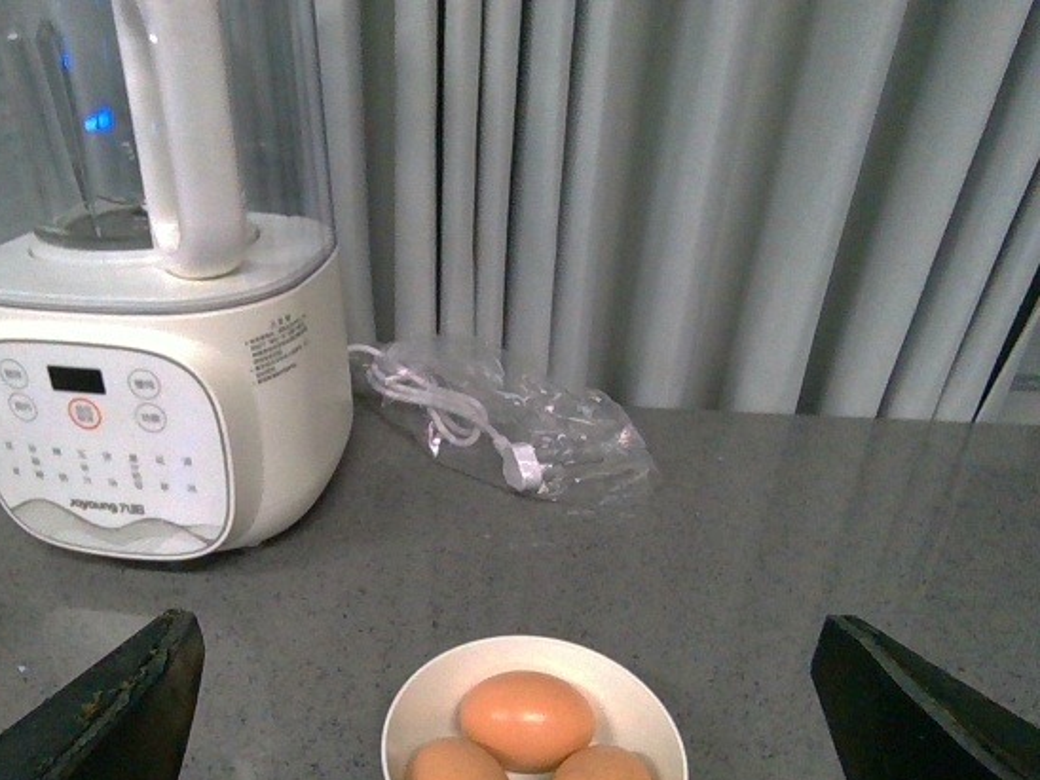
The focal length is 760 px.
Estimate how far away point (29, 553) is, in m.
0.472
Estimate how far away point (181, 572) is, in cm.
45.7
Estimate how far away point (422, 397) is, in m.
0.610
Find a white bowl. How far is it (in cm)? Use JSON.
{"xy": [632, 720], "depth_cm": 32.0}
